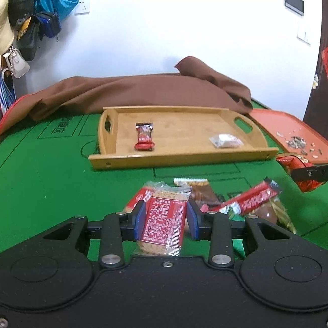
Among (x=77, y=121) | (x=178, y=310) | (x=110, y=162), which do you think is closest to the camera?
(x=178, y=310)

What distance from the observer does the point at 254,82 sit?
1.064 metres

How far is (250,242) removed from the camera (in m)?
0.078

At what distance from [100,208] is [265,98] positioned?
1313 mm

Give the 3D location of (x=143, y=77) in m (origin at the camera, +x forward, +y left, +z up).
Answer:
(0.553, 0.066, 0.272)

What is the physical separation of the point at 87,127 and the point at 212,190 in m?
0.344

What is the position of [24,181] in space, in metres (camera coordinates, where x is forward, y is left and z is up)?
(0.260, 0.240, -0.032)

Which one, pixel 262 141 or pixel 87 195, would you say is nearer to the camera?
pixel 87 195

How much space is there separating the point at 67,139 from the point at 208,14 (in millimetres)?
996

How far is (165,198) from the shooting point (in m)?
0.161

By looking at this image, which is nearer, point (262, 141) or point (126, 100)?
point (262, 141)

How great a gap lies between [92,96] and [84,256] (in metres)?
0.510

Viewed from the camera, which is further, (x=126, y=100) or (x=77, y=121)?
(x=126, y=100)

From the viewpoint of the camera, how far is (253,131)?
0.415 metres

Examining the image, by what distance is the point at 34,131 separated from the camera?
1.356 feet

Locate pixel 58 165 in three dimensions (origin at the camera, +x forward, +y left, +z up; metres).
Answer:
(0.306, 0.194, -0.004)

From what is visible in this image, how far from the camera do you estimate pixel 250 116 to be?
58.6cm

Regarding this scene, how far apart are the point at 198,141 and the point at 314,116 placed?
5.257 feet

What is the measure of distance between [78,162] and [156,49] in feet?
2.790

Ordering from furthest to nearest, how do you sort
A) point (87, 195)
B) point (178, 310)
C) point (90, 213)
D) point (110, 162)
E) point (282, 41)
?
point (282, 41), point (110, 162), point (87, 195), point (90, 213), point (178, 310)

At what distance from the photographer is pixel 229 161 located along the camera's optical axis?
350 mm

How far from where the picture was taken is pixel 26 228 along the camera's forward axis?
0.189 m

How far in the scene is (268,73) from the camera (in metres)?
1.029
